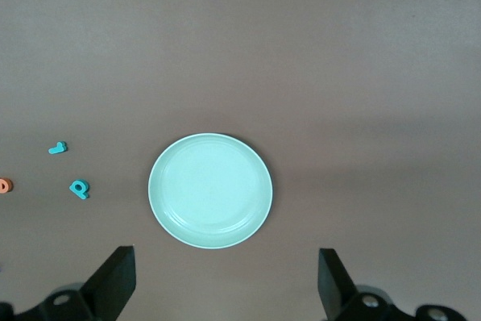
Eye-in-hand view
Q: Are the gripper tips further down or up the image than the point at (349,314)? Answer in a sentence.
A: In the image, the gripper tips appear further up.
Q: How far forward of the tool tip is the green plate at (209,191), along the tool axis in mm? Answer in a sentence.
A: Looking down the gripper's axis, the fingertips are behind the green plate at (209,191) by 351mm.
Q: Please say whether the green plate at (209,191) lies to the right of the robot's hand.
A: nope
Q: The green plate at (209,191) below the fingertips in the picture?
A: Nope.
